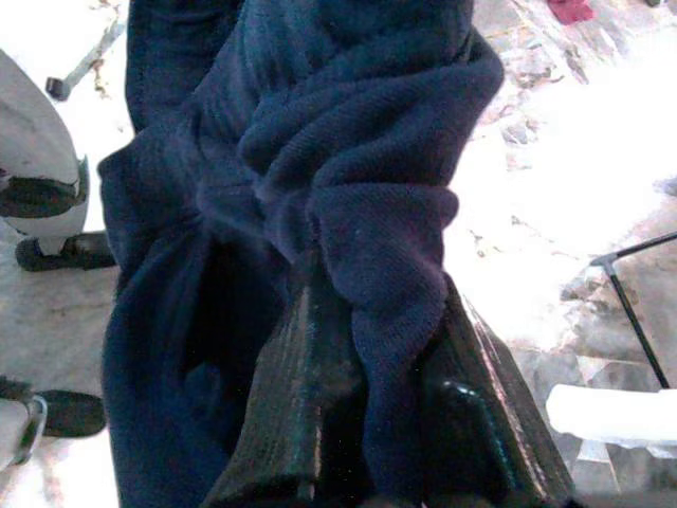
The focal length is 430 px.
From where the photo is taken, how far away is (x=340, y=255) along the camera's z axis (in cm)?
6.5

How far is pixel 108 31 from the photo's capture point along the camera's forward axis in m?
0.93

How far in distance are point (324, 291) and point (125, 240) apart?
0.12 m

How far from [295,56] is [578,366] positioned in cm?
118.6

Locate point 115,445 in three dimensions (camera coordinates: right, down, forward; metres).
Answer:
(-0.057, 0.050, 0.109)

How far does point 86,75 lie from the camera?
878 millimetres

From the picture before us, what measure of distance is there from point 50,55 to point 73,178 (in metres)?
0.61

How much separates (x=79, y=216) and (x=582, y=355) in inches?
44.17

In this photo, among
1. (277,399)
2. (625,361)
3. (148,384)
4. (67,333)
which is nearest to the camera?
(277,399)

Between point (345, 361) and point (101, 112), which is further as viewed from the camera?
point (101, 112)

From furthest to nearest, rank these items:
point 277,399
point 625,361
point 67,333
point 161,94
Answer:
point 625,361 > point 67,333 > point 161,94 > point 277,399

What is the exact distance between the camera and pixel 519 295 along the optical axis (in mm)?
1065

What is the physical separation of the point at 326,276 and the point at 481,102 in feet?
0.13

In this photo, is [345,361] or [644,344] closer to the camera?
[345,361]

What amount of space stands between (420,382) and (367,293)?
0.01 metres

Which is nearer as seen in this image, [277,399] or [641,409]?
[277,399]

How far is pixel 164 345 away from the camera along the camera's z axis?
126 mm

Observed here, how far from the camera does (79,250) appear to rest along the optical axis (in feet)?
2.29

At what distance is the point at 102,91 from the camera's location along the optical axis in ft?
2.86

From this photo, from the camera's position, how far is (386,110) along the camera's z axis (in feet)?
0.22

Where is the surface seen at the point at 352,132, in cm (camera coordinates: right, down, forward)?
(0.2, -1.9, 7.0)

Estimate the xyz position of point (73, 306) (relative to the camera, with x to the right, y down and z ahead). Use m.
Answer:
(-0.448, 0.098, 0.720)

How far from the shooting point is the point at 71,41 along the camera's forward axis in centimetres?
90.1
